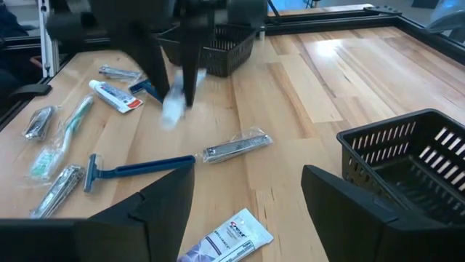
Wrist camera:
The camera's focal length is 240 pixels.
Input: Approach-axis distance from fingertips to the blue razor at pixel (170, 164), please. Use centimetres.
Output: The blue razor at pixel (170, 164): 13.2 cm.
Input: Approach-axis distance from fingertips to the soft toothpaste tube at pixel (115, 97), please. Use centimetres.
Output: The soft toothpaste tube at pixel (115, 97): 25.2 cm.
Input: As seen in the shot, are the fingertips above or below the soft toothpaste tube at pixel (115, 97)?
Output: The fingertips appear below the soft toothpaste tube at pixel (115, 97) in the shot.
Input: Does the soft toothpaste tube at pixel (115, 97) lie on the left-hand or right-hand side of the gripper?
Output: Going by the photo, left.
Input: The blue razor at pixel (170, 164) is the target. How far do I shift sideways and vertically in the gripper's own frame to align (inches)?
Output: It's 3.0 in left and 2.6 in down.
